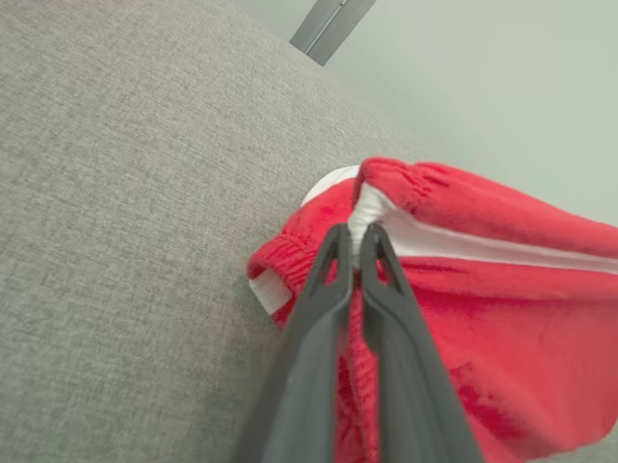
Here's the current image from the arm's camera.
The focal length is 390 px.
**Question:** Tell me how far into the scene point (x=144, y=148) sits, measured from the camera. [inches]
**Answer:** It's roughly 7.1 inches from the lens.

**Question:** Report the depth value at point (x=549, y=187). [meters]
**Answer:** About 0.864 meters from the camera.

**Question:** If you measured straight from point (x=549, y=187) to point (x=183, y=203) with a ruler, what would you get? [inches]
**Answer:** Straight line: 36.6 inches.

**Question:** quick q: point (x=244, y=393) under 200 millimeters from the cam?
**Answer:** yes

